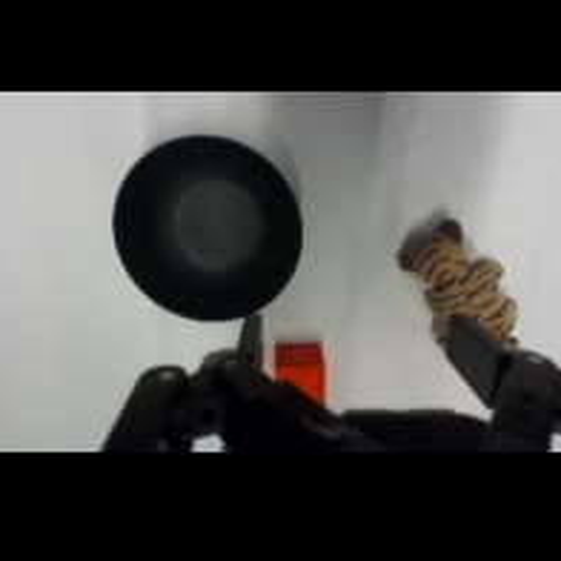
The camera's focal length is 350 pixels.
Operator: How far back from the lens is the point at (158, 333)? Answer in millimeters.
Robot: 427 millimeters, roughly.
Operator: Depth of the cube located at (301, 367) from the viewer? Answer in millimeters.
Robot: Around 380 millimeters.
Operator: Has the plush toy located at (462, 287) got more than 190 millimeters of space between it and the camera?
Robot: yes
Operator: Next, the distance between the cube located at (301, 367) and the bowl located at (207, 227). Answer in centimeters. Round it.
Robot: approx 18 centimeters
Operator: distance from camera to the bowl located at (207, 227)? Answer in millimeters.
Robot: Its depth is about 379 millimeters.
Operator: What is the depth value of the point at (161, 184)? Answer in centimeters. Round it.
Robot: About 34 centimeters from the camera.
